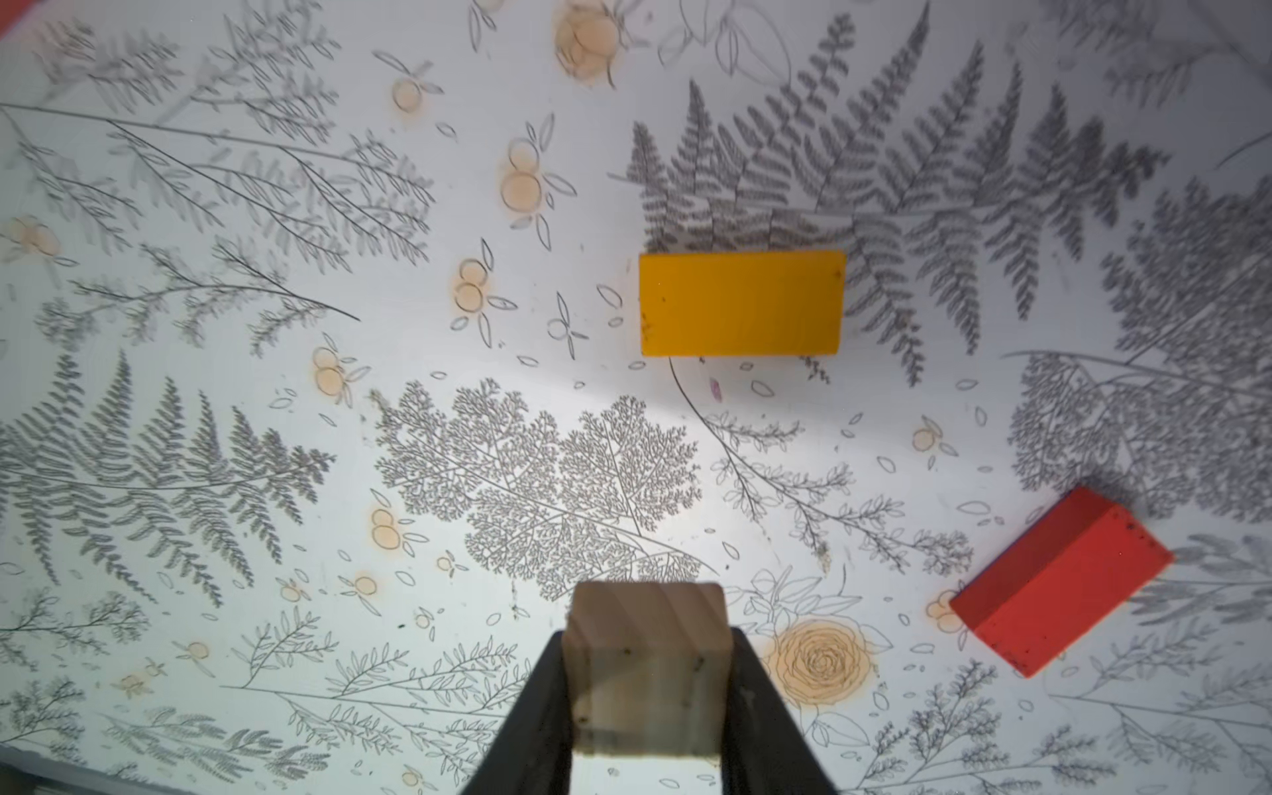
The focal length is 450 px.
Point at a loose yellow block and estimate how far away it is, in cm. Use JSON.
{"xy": [739, 302], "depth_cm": 13.4}
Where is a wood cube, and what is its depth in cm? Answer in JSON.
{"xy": [646, 680], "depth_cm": 7.8}
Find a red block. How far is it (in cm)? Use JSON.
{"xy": [1060, 579], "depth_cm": 14.9}
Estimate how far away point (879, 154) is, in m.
0.135
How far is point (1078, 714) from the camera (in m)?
0.178
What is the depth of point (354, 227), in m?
0.148
